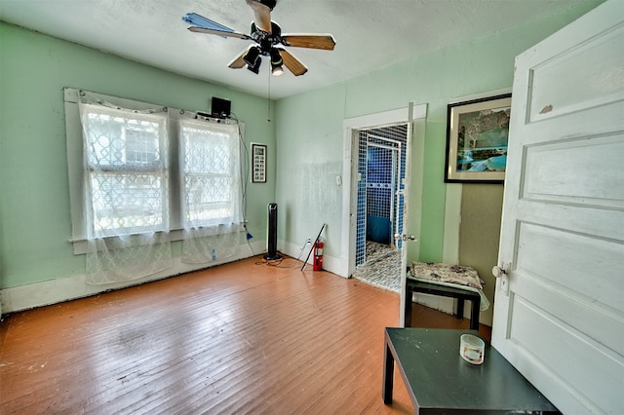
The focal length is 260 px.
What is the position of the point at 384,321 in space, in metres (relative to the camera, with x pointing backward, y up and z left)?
(-2.46, -1.09, -0.69)

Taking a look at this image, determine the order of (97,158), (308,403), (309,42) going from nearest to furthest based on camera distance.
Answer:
1. (308,403)
2. (309,42)
3. (97,158)

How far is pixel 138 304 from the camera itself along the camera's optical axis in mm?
2713

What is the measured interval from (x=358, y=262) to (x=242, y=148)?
2.52 meters

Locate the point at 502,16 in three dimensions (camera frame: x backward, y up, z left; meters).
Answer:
(-2.03, 1.51, -1.50)

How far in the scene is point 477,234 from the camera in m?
2.38

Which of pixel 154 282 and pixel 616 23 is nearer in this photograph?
pixel 616 23

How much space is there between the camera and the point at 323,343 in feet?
6.96

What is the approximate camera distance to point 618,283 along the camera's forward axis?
0.85 m

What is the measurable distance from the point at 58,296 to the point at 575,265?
410 cm

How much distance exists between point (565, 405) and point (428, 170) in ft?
6.64

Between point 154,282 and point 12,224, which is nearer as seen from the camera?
point 12,224

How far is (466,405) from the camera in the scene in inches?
41.1

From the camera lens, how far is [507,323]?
1362mm

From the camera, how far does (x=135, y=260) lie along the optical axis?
3.12 m

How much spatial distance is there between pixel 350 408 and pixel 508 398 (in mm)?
819

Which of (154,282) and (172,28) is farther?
(154,282)

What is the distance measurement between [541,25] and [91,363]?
13.9 feet

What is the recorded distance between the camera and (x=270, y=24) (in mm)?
1720

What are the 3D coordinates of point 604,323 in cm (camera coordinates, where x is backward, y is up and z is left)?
(-89, -40, -101)

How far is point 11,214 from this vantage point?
241cm

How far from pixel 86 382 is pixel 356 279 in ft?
9.15

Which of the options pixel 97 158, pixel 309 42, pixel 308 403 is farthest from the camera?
pixel 97 158
